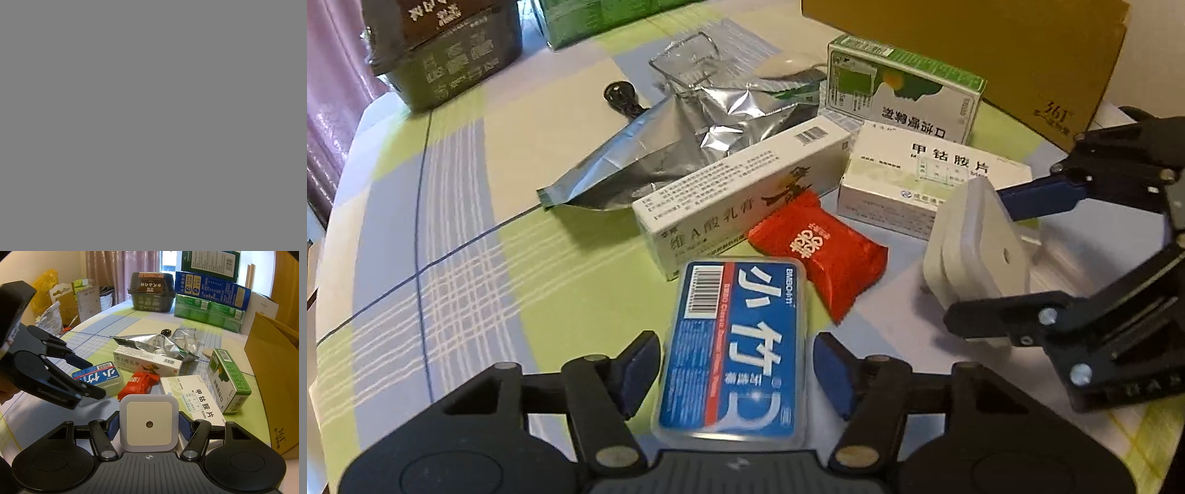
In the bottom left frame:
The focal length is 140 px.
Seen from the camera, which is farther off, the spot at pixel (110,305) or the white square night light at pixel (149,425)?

That would be the spot at pixel (110,305).

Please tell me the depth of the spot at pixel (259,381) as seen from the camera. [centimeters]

Roughly 23.9 centimeters from the viewpoint.

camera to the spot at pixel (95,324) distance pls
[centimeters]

It's about 44.6 centimeters away.

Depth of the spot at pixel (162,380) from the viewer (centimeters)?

The camera is 21.6 centimeters from the spot at pixel (162,380).

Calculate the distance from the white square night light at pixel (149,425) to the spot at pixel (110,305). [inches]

My estimate is 64.6 inches.

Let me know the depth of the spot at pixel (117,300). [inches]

The spot at pixel (117,300) sits about 57.1 inches away.

